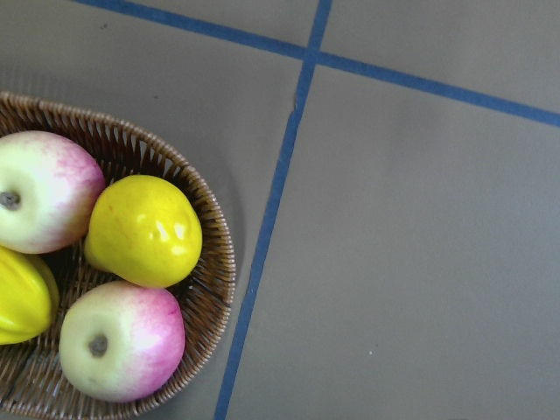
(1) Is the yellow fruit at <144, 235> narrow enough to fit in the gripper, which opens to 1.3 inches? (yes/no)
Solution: no
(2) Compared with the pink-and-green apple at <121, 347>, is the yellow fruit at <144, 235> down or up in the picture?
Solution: up
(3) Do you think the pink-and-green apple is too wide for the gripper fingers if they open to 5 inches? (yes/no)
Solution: no
